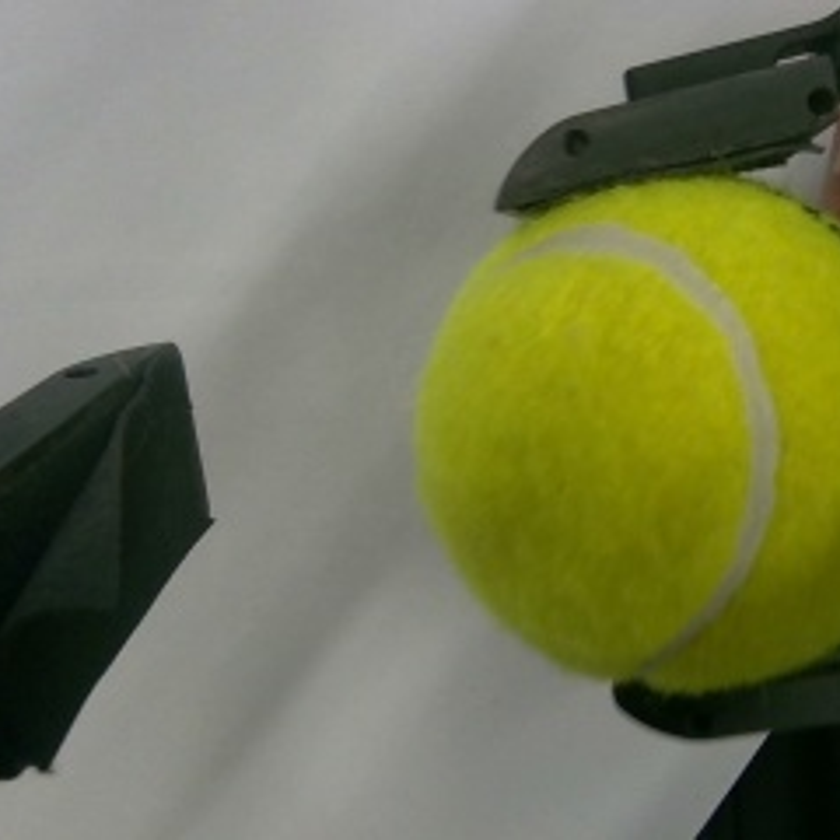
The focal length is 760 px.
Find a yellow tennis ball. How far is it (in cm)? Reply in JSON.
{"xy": [680, 428], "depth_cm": 8.1}
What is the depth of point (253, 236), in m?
0.16
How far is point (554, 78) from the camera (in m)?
0.17
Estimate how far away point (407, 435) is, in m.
0.17
